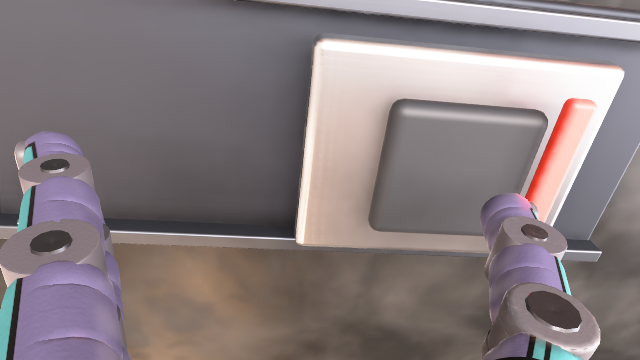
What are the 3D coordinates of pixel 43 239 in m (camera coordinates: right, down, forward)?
(-0.036, 0.008, 0.055)

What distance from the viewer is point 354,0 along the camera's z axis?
0.116 meters

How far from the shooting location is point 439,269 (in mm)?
192

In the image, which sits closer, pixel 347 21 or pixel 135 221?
pixel 347 21

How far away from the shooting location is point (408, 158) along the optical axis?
120 millimetres

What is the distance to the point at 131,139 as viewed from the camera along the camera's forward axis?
0.141 metres

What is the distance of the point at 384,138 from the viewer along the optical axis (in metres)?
0.120

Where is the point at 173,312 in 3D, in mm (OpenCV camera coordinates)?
(-67, 61, 194)

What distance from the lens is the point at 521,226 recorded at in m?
0.085

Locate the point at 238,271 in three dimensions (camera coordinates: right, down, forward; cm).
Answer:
(-3.5, 4.0, 18.4)

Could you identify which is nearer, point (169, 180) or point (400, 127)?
point (400, 127)

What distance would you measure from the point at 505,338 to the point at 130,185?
0.425 feet

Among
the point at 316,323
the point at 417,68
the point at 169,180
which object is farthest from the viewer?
the point at 316,323

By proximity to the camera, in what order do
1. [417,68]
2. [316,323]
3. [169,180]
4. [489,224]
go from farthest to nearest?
[316,323], [169,180], [417,68], [489,224]

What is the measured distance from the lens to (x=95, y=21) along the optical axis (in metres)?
0.122

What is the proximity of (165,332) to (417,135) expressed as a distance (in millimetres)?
155

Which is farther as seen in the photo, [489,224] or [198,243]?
[198,243]

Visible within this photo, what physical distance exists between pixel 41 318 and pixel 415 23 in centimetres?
11.9

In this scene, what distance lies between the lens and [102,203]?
0.153 meters

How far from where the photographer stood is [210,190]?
0.153 meters

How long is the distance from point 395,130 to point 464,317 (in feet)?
0.439

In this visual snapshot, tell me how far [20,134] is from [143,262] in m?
0.068

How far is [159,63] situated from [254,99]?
0.030 meters
